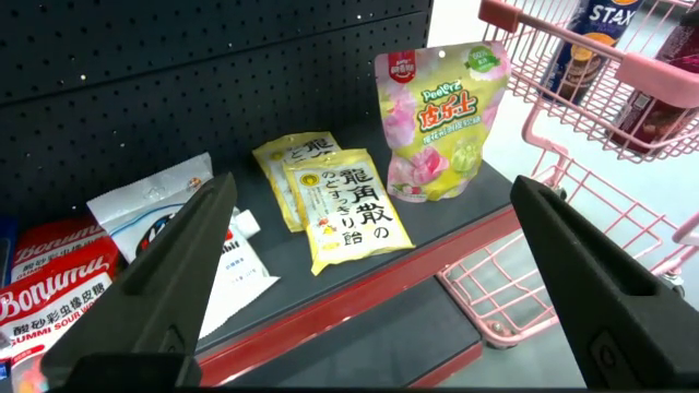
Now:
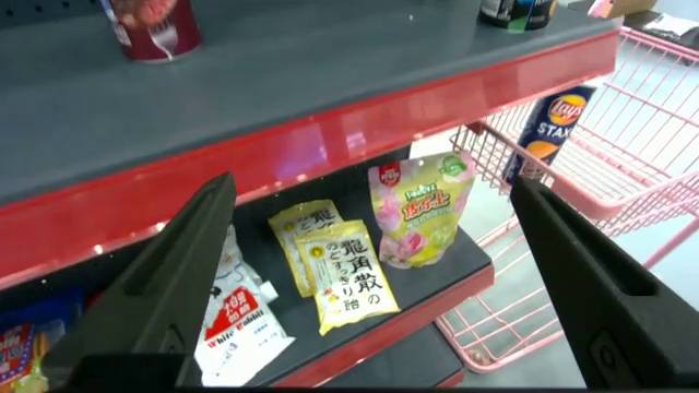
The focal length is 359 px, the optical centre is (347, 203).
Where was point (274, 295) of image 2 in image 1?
[256, 228]
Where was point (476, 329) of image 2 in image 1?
[495, 296]
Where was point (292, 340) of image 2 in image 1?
[275, 279]
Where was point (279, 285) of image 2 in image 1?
[261, 218]
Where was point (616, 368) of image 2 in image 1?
on the gripper
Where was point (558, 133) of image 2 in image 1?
[617, 19]
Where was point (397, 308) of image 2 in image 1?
[410, 244]
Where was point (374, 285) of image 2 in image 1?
[381, 217]
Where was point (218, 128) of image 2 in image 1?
out of view
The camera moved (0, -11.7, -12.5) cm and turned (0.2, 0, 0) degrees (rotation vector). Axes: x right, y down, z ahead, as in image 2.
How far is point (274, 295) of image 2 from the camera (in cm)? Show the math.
Match in image 1: (256, 228)
Lens distortion: small
Corrected for the turn = (256, 228) rotated by (-0.2, 0, 0) degrees = (256, 229)
Disparity in y = 229 − 295 = -66 px
Pixels from centre = 229 − 203 = 26 px
Depth = (focal length × move down − pixels from centre × move ahead) ÷ disparity = (359 × (-11.7) − 26 × (-12.5)) ÷ (-66) = (-4200.3 − (-325)) ÷ (-66) = -3875.3 ÷ (-66) = 58.7 cm
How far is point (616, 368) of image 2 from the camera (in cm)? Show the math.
Match in image 1: it moves with the camera, so can't triangulate
Depth ≈ 7.7 cm
